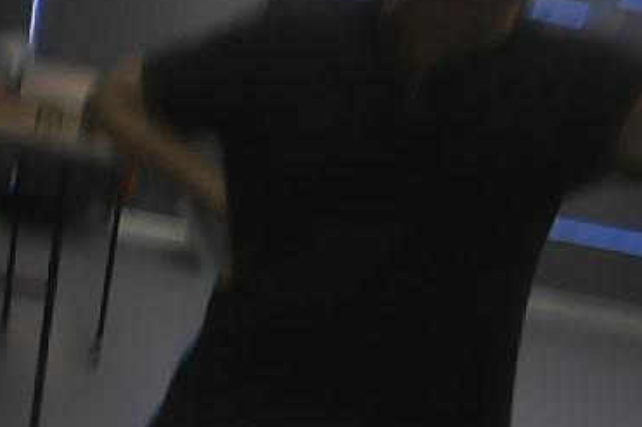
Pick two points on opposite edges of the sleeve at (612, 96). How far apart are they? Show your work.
Actual size ≈ 10.0 cm
Edges: (610, 175), (614, 47)
Apparent size = √((614 − 610)² + (175 − 47)²) = 128 px
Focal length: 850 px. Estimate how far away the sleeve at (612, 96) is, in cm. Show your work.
Depth = focal length × actual size ÷ apparent size = 850 × 10.0 ÷ 128 = 66.4 cm
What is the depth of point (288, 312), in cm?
75.0
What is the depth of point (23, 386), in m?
3.526
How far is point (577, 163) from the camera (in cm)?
70.0
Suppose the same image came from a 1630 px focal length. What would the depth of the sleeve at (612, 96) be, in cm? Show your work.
Depth = focal length × actual size ÷ apparent size = 1630 × 10.0 ÷ 128 = 127.3 cm
